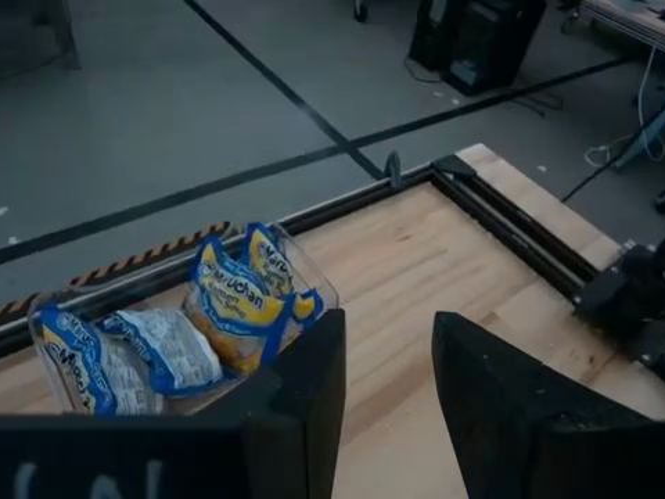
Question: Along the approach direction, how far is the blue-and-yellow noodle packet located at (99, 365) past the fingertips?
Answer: about 22.8 cm

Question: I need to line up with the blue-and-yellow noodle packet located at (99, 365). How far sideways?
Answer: 22.9 cm to the left

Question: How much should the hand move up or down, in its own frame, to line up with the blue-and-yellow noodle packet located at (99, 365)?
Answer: 16.4 cm down

